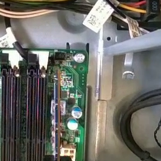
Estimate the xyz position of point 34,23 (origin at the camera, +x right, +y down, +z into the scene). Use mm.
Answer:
(-38, -46, 199)

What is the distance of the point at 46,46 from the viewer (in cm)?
20.2

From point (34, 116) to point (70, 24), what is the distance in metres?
0.081

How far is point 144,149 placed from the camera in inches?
8.77

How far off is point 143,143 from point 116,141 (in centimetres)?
2.4

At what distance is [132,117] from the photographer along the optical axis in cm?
22.1

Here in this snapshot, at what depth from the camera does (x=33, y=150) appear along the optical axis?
188 mm

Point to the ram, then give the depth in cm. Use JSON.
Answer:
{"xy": [56, 116], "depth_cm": 18.9}

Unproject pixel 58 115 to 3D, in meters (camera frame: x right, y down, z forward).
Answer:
(-0.017, 0.027, 0.189)

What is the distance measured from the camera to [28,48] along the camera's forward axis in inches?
7.70

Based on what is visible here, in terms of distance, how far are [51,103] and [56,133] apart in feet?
0.081

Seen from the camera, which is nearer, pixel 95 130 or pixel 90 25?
pixel 90 25

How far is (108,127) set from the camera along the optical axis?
8.56 inches

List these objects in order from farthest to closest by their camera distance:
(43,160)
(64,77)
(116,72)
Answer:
(116,72)
(64,77)
(43,160)

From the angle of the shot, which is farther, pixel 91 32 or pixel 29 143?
pixel 91 32

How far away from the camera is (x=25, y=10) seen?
0.190 meters

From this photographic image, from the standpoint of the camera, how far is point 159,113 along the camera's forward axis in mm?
223

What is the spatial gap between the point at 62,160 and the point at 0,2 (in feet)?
0.405
